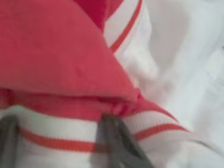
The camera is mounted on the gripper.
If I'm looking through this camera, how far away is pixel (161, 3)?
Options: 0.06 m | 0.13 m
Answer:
0.13 m
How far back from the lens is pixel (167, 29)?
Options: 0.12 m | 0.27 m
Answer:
0.12 m
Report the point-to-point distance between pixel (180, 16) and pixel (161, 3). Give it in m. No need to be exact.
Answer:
0.01 m
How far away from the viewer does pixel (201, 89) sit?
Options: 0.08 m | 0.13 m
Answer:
0.13 m
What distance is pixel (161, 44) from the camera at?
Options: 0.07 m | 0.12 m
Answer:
0.12 m
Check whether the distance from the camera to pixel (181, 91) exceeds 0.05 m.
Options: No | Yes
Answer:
Yes
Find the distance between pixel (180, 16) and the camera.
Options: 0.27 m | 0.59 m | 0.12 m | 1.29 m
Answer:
0.12 m
